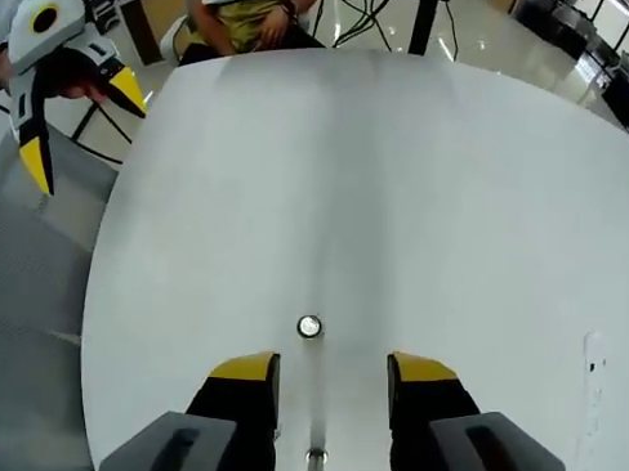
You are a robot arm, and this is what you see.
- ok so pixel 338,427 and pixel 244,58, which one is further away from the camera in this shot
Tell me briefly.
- Pixel 244,58, I'd say.
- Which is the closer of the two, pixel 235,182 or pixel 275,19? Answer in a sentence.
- The closer one is pixel 235,182.
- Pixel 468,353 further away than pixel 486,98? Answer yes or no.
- no
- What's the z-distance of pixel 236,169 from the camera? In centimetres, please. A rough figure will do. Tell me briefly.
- Depth: 27 centimeters.
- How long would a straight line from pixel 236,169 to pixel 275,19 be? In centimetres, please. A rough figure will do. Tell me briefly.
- About 80 centimeters.
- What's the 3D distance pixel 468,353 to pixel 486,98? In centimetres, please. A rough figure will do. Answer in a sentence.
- I get 36 centimeters.
